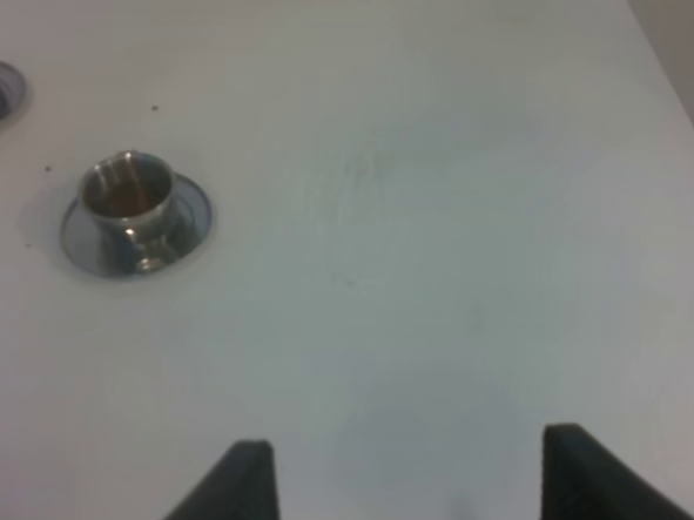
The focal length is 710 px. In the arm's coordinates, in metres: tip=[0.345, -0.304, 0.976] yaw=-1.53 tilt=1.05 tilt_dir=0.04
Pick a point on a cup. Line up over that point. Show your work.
Cup: pixel (126, 200)
Spot straight below the gripper: below the image
Gap right in the image ≈ -0.158 m
Gap up in the image ≈ 0.268 m
Image right, in the arm's axes = (cos(yaw), sin(yaw)) = (cos(-1.53), sin(-1.53)) = (0.041, -0.999)
Image up, in the arm's axes = (-sin(yaw), cos(yaw)) = (0.999, 0.041)
Move = gap right × image right + gap up × image up = -0.158 × (0.041, -0.999) + 0.268 × (0.999, 0.041) = (0.261, 0.169) m
Goal = tip + move = (0.345, -0.304) + (0.261, 0.169) = (0.606, -0.135) m
Distance to move = √(0.261² + 0.169²) = 0.311 m
Lined up to begin with (within 0.02 m)? 0.311 ≥ 0.02, so no
